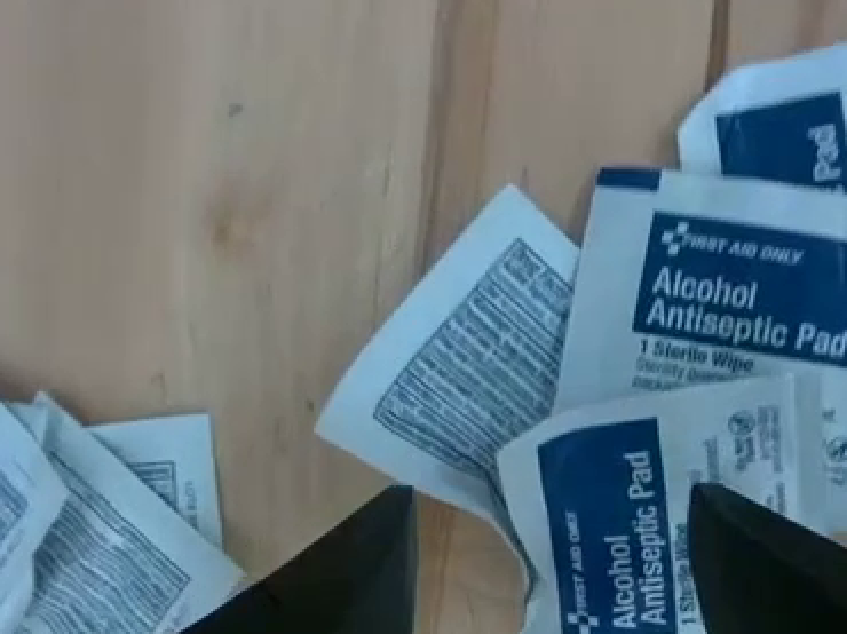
The white alcohol pad packet at <749, 275> - up or down from the tool axis in the wrist image? -> Up
Operator question: is the white alcohol pad packet at <749, 275> to the gripper's left in this view? -> No
What planar nudge makes the fingers point straight at the wipe packet at <603, 470>? Report lengths in centimeters. -> Right 0.5 cm, then up 0.6 cm
